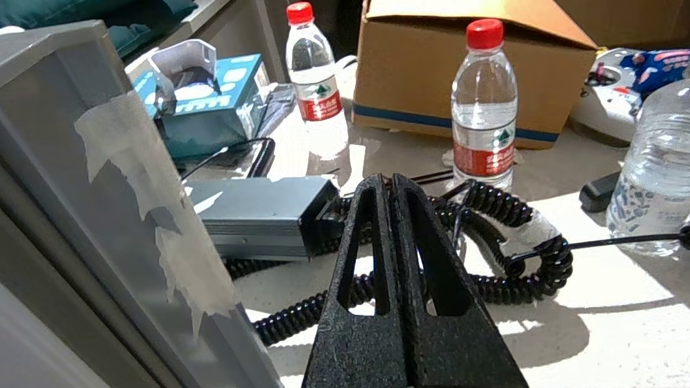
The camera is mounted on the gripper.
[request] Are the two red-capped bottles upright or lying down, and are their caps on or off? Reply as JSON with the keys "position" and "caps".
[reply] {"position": "upright", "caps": "on"}
[request] From the camera's point of view, which is nearer: the spot at pixel (606, 231) or the spot at pixel (149, 266)?
[reply] The spot at pixel (149, 266)
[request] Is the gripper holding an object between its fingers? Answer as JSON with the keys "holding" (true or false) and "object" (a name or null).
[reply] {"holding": false, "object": null}
[request] Depth estimate for the spot at pixel (34, 198), please. (Unit: m)
[reply] 0.147 m
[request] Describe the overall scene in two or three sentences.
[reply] A cluttered light-coloured surface holds plastic bottles, a brown cardboard box, a blue box and a grey rectangular device among coiled black cables. A grey panel with torn, peeling tape stands on the left. Black gripper fingers reach in from the bottom of the view.
[request] which is deeper the cardboard box @ (416, 73) or the teal box @ (213, 100)
[reply] The teal box
